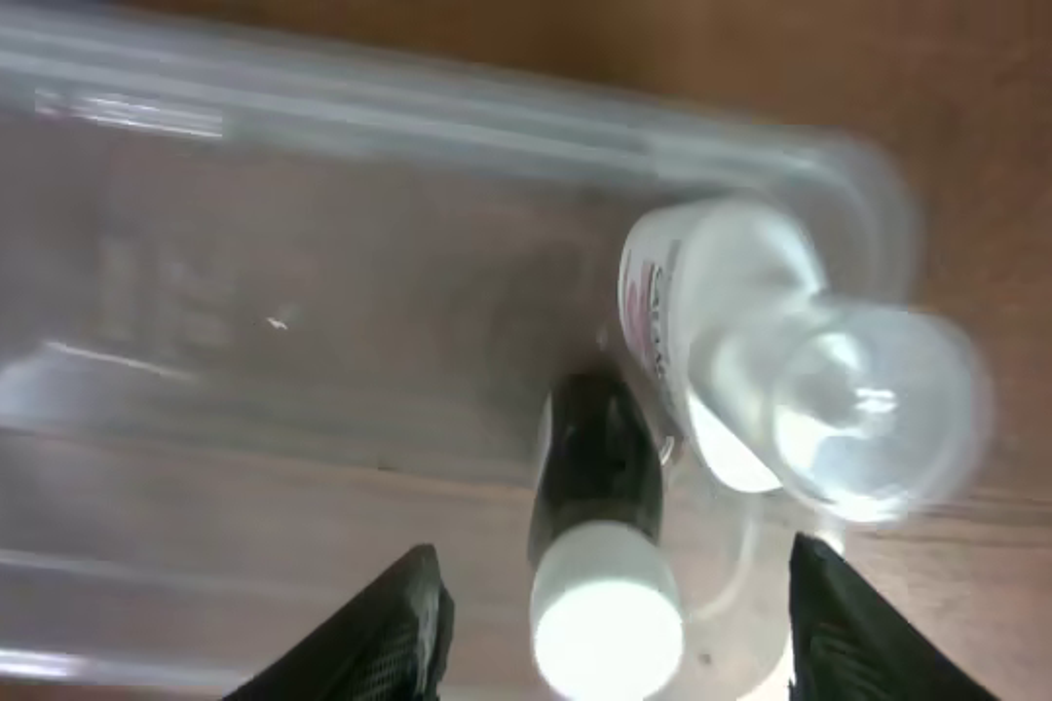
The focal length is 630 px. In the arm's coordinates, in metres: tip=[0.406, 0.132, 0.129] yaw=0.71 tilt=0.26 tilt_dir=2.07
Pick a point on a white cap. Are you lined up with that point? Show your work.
White cap: pixel (608, 627)
Spot straight below the gripper: (576, 434)
Error right in the image ≈ 0.005 m
Error up in the image ≈ -0.023 m
Image right, in the arm's axes = (cos(yaw), sin(yaw)) = (cos(0.71), sin(0.71)) = (0.758, 0.652)
Image up, in the arm's axes = (-sin(yaw), cos(yaw)) = (-0.652, 0.758)
Move = error right · image right + error up · image up = 0.005 · (0.758, 0.652) + (-0.023) · (-0.652, 0.758) = (0.019, -0.014) m
Goal = tip + move = (0.406, 0.132) + (0.019, -0.014) = (0.425, 0.118) m
Length of the move = √(0.019² + (-0.014)²) = 0.024 m
Lined up (within 0.02 m)? 0.024 ≥ 0.02, so no
